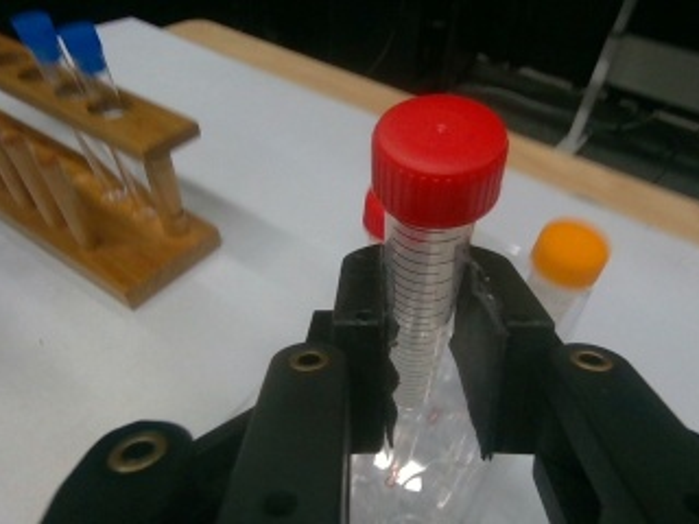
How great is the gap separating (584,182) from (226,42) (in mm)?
452

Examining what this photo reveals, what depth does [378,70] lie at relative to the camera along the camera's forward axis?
153.7 cm

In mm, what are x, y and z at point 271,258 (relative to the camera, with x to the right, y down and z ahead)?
(-48, -2, 299)

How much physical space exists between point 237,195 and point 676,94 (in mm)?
1559

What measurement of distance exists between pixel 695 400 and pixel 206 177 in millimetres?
338

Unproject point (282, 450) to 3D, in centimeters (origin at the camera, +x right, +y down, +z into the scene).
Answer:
(-0.7, 2.1, 5.3)

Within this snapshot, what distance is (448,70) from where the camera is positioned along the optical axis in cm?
162.3

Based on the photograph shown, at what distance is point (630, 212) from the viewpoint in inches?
15.12

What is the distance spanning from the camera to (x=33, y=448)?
0.21m

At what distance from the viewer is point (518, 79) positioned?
6.502 ft

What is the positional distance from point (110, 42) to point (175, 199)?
363mm

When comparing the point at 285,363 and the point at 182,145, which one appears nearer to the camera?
the point at 285,363

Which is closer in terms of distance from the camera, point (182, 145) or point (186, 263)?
point (182, 145)

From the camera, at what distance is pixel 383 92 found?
0.52 meters

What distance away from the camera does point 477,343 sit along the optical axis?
0.08 m

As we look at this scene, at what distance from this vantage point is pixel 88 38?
0.23m

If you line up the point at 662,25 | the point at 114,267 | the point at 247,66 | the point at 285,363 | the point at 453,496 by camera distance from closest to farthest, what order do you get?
the point at 285,363 → the point at 453,496 → the point at 114,267 → the point at 247,66 → the point at 662,25

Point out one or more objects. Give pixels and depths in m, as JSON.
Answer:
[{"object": "red cap", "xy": [440, 153], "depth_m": 0.056}, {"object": "wooden rack", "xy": [55, 140], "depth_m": 0.357}]
